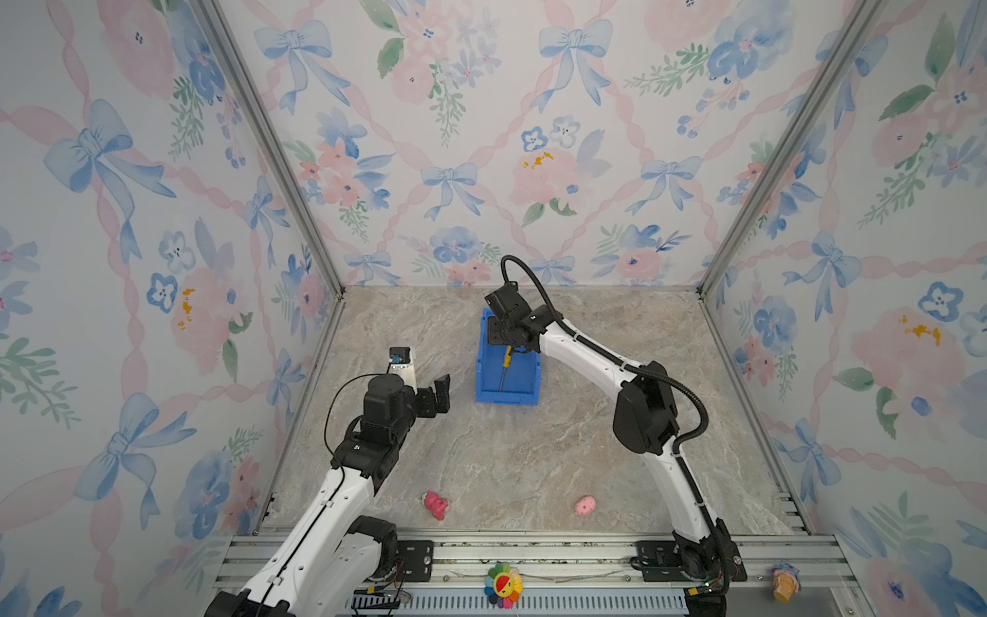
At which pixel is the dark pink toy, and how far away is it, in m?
(438, 506), 0.790 m
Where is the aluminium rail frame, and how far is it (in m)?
(440, 576), 0.745 m
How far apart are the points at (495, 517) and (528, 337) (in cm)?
40.2
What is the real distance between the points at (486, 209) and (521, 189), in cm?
10.9
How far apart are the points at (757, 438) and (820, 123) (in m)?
0.717
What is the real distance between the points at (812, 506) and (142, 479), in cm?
126.4
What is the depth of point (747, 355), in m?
1.056
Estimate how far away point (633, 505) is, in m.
0.827
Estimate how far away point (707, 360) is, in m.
1.055
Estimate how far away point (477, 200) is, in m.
1.027
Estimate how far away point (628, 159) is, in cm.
93.8
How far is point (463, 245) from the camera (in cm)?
113.4
